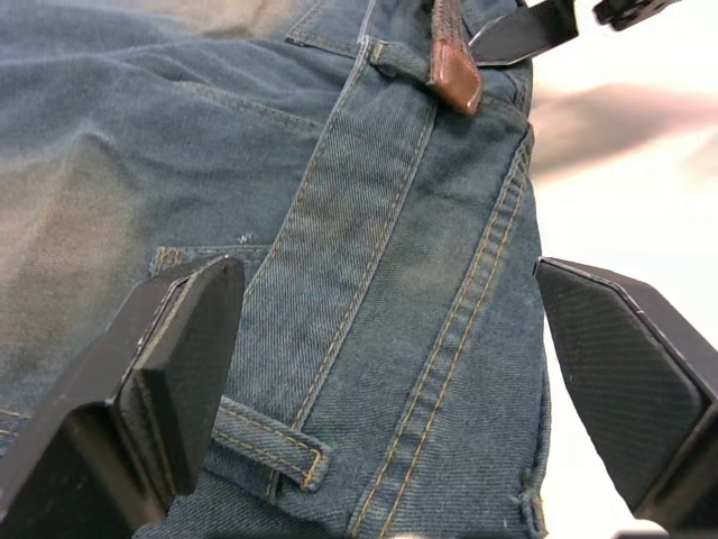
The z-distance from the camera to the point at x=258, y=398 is 17.5 cm.
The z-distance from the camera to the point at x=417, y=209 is 22.6 cm.
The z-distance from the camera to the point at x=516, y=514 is 16.1 cm.
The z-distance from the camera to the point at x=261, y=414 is 17.0 cm.
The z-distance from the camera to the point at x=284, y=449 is 16.3 cm.
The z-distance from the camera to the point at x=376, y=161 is 23.4 cm.
